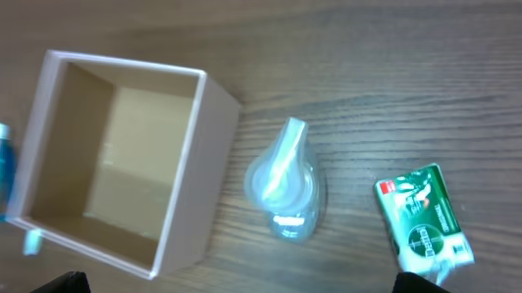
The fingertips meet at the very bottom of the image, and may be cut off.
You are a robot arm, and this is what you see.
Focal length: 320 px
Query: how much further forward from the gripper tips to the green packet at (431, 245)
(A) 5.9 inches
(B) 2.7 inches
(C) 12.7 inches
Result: A
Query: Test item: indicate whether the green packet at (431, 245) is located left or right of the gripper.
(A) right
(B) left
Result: A
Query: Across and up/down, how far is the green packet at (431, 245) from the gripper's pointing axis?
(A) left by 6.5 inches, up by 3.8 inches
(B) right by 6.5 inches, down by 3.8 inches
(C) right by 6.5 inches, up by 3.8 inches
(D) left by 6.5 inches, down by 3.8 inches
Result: B
